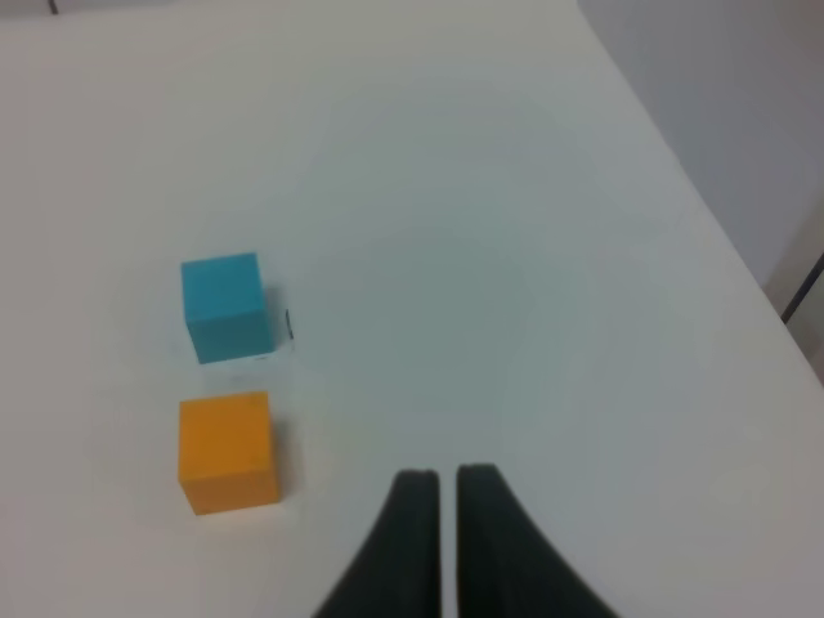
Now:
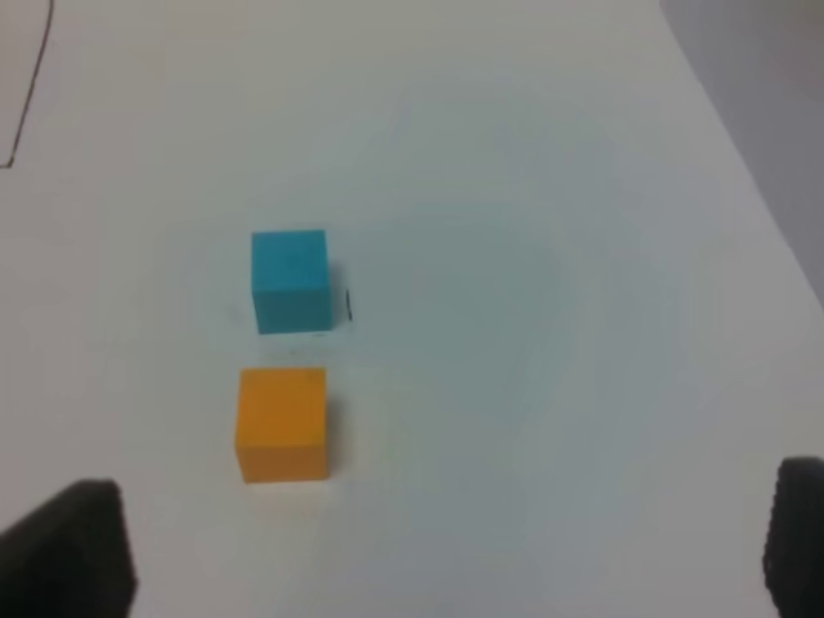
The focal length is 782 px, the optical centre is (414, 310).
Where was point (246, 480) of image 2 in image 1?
[196, 513]
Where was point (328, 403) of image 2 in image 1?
[274, 426]
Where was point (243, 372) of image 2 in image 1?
[183, 405]
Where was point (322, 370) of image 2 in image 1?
[264, 393]
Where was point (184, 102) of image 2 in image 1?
[106, 138]
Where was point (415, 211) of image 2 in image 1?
[348, 225]
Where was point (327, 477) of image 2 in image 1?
[279, 500]
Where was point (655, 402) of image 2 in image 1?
[600, 389]
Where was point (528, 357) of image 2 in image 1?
[472, 358]
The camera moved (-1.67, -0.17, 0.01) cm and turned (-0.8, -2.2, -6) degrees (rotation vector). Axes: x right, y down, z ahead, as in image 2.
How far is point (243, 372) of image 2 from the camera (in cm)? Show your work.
Match in image 1: (183, 405)
Lens distortion: small
Corrected for the turn = (183, 405) rotated by (0.8, 2.2, 6) degrees = (208, 370)
Disparity in x = 208 - 243 = -35 px
Pixels from centre = 208 - 414 = -206 px
Depth = (focal length * move right - pixels from centre * move ahead) / disparity = (782 * (-1.67) - (-206) * 0.01) / (-35) = (-1305.94 - (-2.06)) / (-35) = -1303.88 / (-35) = 37.3 cm
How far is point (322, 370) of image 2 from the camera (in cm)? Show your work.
Match in image 1: (264, 393)
Lens distortion: small
Corrected for the turn = (264, 393) rotated by (0.8, 2.2, 6) degrees = (288, 367)
Disparity in x = 288 - 322 = -34 px
Pixels from centre = 288 - 414 = -126 px
Depth = (focal length * move right - pixels from centre * move ahead) / disparity = (782 * (-1.67) - (-126) * 0.01) / (-34) = (-1305.94 - (-1.26)) / (-34) = -1304.68 / (-34) = 38.4 cm
